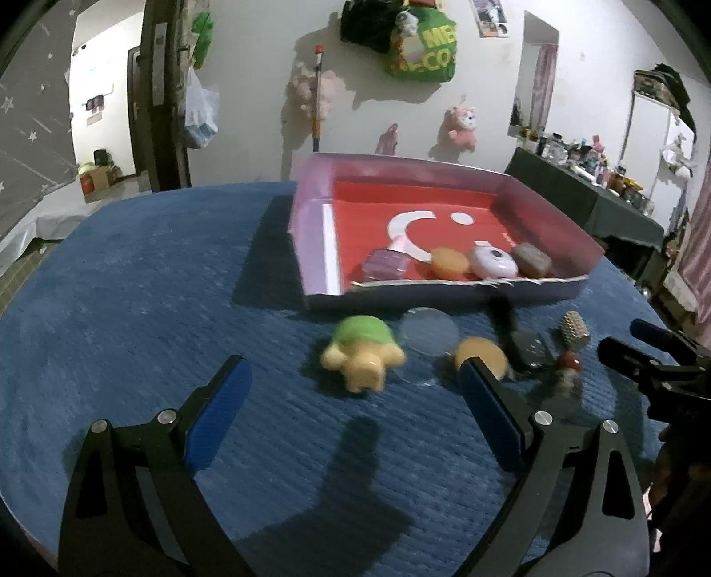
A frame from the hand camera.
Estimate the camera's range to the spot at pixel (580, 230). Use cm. About 23.7 centimetres.
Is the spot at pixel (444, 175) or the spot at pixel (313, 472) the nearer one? The spot at pixel (313, 472).
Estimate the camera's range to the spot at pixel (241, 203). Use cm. The spot at pixel (241, 203) sits about 35.1 centimetres away.
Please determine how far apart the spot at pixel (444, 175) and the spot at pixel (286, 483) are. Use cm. It comes to 39.8 centimetres.
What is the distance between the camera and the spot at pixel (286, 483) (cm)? Close to 10.9 centimetres.
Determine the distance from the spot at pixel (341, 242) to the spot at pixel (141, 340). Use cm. roughly 21.4 centimetres
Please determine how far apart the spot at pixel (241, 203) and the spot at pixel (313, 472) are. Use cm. I'd say 34.2 centimetres.
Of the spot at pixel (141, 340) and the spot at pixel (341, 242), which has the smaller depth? Looks like the spot at pixel (141, 340).
